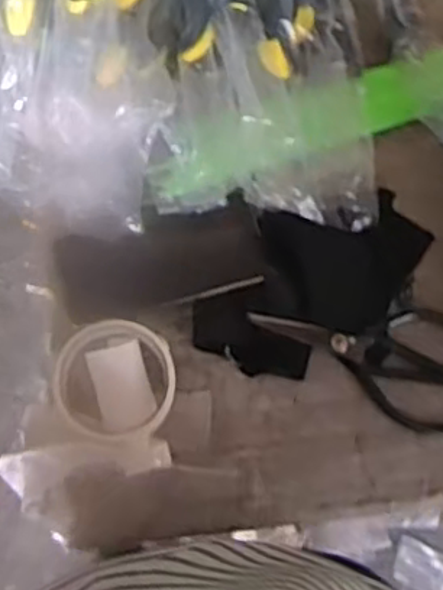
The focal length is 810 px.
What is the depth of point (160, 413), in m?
0.59
